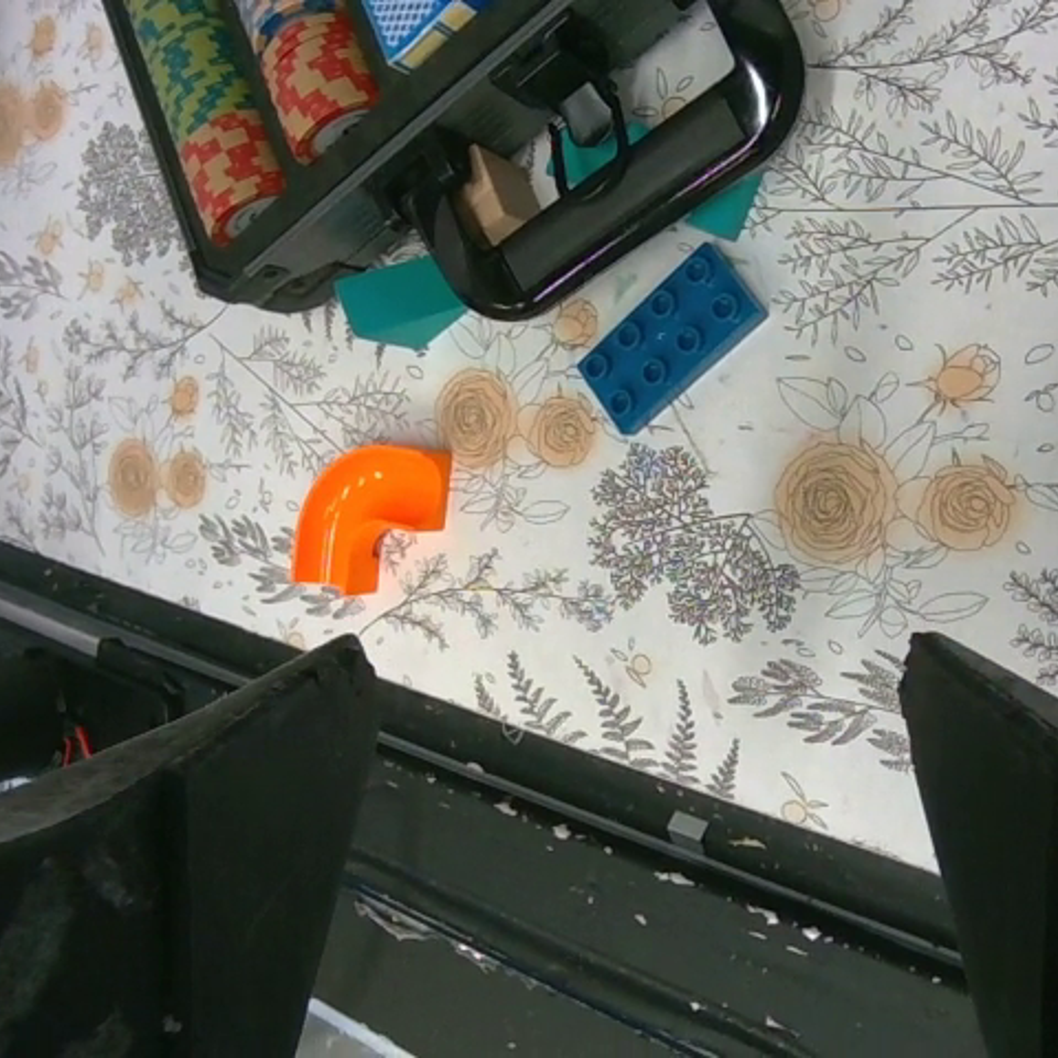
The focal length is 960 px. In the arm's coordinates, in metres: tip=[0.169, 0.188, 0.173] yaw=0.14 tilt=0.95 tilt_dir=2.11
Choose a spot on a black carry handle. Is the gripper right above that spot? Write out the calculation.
Black carry handle: pixel (715, 142)
Where the gripper would land: (906, 583)
Error right in the picture ≈ -0.046 m
Error up in the picture ≈ 0.133 m
Picture right, in the arm's axes = (cos(yaw), sin(yaw)) = (cos(0.14), sin(0.14)) = (0.990, 0.140)
Picture up, in the arm's axes = (-sin(yaw), cos(yaw)) = (-0.140, 0.990)
Move = error right * picture right + error up * picture up = -0.046 * (0.990, 0.140) + 0.133 * (-0.140, 0.990) = (-0.064, 0.125) m
New position = tip + move = (0.169, 0.188) + (-0.064, 0.125) = (0.105, 0.313) m
Length of the move = sqrt((-0.064)^2 + 0.125^2) = 0.140 m
Lined up (within 0.02 m)? 0.140 >= 0.02, so no
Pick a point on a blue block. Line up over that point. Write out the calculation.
Blue block: pixel (695, 318)
Where the gripper would land: (906, 583)
Error right in the picture ≈ -0.066 m
Error up in the picture ≈ 0.087 m
Picture right, in the arm's axes = (cos(yaw), sin(yaw)) = (cos(0.14), sin(0.14)) = (0.990, 0.140)
Picture up, in the arm's axes = (-sin(yaw), cos(yaw)) = (-0.140, 0.990)
Move = error right * picture right + error up * picture up = -0.066 * (0.990, 0.140) + 0.087 * (-0.140, 0.990) = (-0.078, 0.077) m
New position = tip + move = (0.169, 0.188) + (-0.078, 0.077) = (0.091, 0.265) m
Length of the move = sqrt((-0.078)^2 + 0.077^2) = 0.110 m
Lined up to begin with (within 0.02 m)? 0.110 >= 0.02, so no
